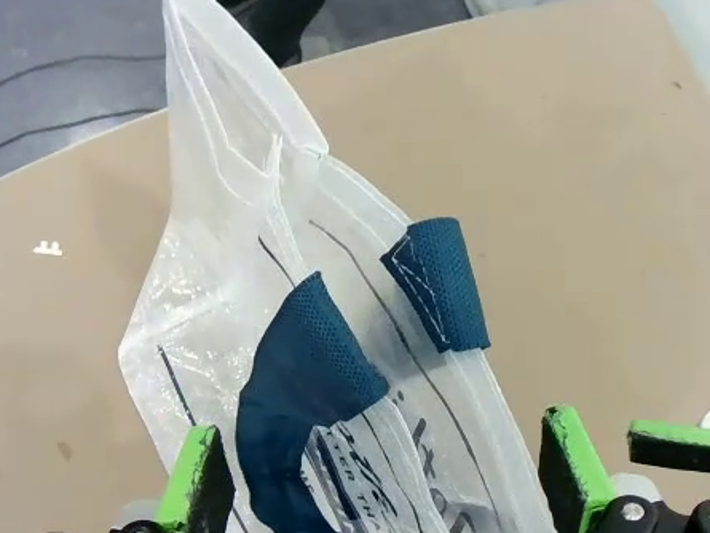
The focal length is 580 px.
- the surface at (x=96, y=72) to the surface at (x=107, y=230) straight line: 114 cm
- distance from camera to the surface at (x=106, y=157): 39 cm
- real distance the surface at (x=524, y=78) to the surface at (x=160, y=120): 35 cm
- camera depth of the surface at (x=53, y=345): 35 cm
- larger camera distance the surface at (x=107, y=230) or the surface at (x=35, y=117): the surface at (x=35, y=117)
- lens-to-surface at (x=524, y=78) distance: 54 cm
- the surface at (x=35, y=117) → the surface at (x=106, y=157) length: 107 cm
